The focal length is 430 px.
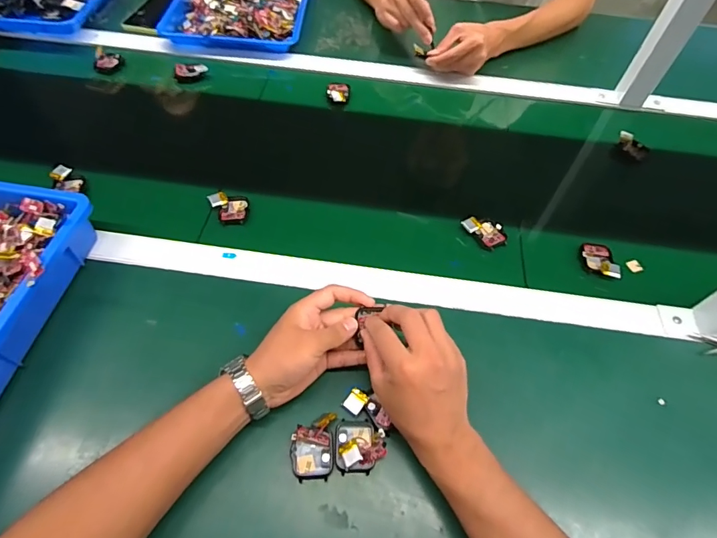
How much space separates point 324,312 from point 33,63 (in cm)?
75.3

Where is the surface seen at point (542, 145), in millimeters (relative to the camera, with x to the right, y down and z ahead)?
(454, -304, 1065)

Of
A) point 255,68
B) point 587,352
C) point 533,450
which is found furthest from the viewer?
point 255,68

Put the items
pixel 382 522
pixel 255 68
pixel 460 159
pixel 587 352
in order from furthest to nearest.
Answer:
pixel 460 159, pixel 255 68, pixel 587 352, pixel 382 522

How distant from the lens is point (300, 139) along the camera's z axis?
2.974ft

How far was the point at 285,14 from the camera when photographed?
775 mm

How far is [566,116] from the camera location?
1068 mm

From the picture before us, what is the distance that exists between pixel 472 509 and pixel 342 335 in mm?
181

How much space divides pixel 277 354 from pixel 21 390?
0.886ft

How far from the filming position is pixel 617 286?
531mm

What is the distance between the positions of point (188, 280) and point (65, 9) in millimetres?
626

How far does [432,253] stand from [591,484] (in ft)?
1.015

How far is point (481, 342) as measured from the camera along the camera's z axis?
480 mm

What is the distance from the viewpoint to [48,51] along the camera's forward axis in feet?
2.493

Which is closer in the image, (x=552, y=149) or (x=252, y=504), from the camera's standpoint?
(x=252, y=504)

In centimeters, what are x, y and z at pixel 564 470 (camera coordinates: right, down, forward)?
(19.6, 19.1, 40.9)

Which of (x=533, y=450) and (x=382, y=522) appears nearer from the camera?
(x=382, y=522)

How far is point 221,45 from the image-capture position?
73.4 centimetres

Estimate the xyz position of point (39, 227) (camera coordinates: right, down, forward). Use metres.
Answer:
(-0.345, -0.044, 0.466)

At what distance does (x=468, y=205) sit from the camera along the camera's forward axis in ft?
3.867

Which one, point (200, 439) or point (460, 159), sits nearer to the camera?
point (200, 439)

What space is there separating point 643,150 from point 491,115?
536 millimetres

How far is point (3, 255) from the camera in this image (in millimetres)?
450
